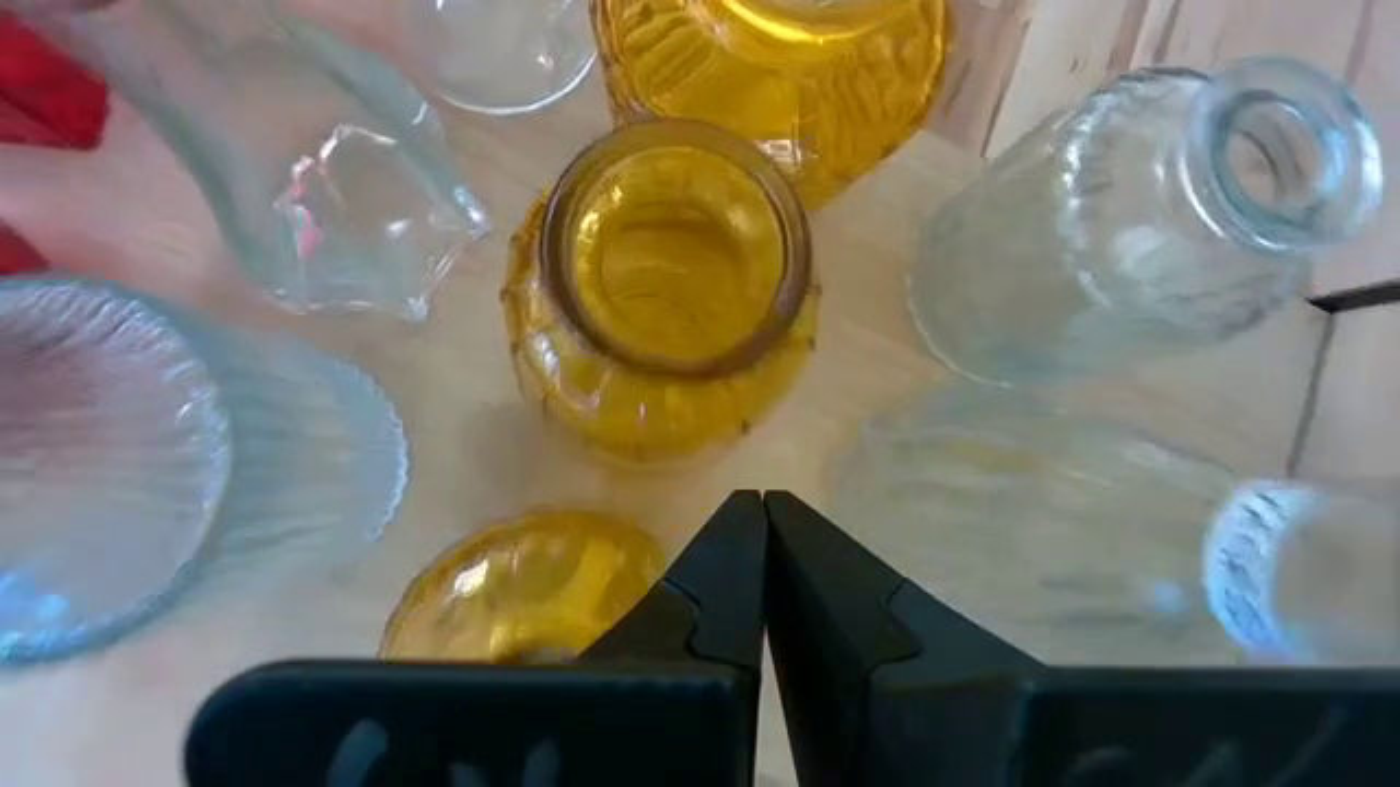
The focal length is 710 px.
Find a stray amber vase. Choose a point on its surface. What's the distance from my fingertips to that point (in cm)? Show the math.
Where the fingertips would meet: at (770, 523), depth ≈ 11.0 cm
Stray amber vase: at (803, 73), depth ≈ 11.7 cm
Forward = object depth - fingertip depth = 11.7 - 11.0 = 0.7 cm
Right of the fingertips ≈ 0.6 cm
Down from the fingertips ≈ -7.3 cm
Total distance = √(forward² + right² + down²) = √(0.7² + 0.6² + (-7.3)²) = 7.4 cm
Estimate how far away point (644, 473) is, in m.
0.199
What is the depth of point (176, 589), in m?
0.107
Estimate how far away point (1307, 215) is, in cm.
12.4
